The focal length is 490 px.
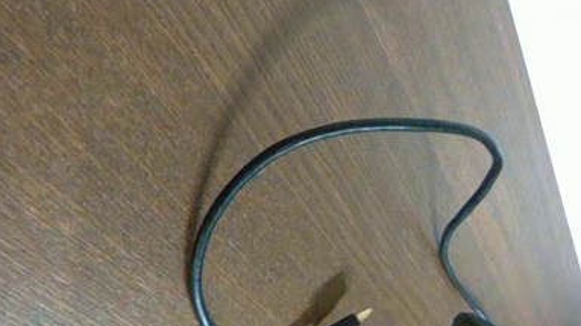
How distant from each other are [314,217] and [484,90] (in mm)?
207

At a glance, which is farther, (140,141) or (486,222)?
(486,222)

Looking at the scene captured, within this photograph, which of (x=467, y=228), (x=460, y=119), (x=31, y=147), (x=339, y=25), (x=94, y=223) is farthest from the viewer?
(x=467, y=228)

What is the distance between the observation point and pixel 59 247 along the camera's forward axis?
16.7 cm

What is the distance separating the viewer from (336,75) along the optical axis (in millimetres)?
268

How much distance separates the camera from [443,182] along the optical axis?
14.71 inches

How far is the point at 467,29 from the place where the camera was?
1.213 feet

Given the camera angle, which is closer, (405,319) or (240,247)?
(240,247)

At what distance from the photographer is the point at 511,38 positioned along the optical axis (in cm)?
42.6

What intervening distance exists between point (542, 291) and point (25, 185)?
0.569 m

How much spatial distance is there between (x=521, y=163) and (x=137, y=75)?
15.68 inches

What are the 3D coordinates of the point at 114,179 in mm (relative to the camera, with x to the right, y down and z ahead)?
(-67, 6, 179)

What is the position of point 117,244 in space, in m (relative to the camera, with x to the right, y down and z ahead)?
(-0.067, 0.032, 0.184)

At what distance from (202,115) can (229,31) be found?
3.9 cm

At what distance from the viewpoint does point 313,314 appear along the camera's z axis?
0.921 feet

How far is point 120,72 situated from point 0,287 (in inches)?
3.39

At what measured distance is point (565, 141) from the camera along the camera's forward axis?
0.504 meters

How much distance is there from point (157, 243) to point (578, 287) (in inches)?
25.49

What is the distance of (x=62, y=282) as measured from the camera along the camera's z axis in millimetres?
169

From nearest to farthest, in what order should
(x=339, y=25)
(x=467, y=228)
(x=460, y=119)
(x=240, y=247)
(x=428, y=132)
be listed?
(x=240, y=247)
(x=339, y=25)
(x=428, y=132)
(x=460, y=119)
(x=467, y=228)

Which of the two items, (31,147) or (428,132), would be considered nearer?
(31,147)

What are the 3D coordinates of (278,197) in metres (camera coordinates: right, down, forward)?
(-0.007, 0.017, 0.247)

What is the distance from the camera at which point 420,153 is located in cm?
34.5
